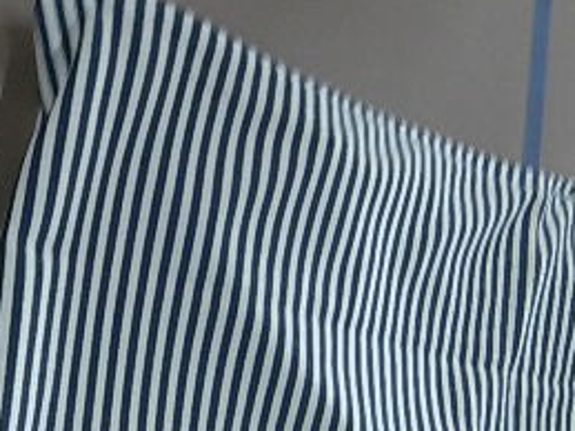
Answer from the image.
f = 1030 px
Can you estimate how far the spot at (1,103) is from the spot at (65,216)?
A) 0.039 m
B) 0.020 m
A) 0.039 m
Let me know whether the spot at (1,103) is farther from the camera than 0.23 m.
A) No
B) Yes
B) Yes
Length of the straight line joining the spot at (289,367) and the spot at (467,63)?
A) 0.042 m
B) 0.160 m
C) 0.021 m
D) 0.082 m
B) 0.160 m
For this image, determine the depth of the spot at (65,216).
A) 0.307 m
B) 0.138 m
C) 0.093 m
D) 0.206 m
A) 0.307 m
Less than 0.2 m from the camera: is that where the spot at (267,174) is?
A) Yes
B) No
B) No
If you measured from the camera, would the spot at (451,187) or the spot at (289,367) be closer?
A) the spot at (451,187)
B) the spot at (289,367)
B) the spot at (289,367)
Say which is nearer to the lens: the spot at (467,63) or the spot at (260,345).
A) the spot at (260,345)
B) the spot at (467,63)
A) the spot at (260,345)
